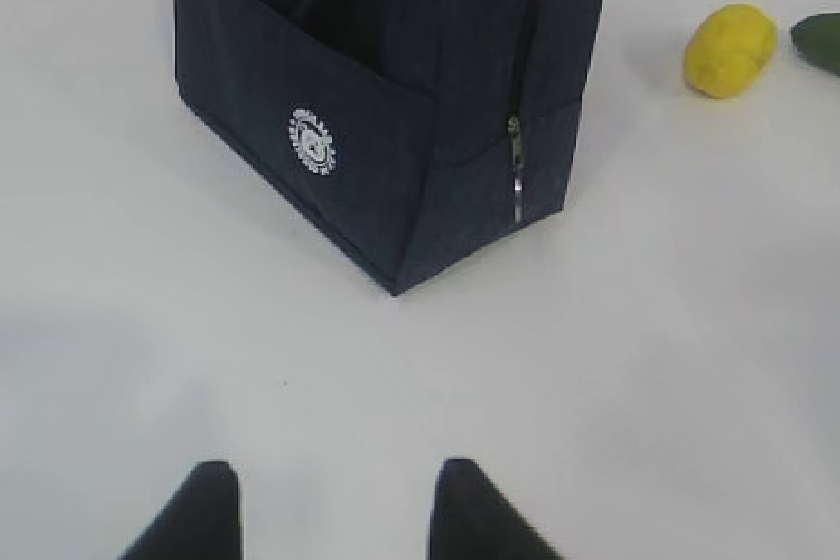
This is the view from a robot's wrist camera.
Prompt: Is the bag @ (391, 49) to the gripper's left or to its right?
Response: right

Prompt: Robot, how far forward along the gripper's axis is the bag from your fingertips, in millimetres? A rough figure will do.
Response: 266

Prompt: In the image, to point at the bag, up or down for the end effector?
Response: up

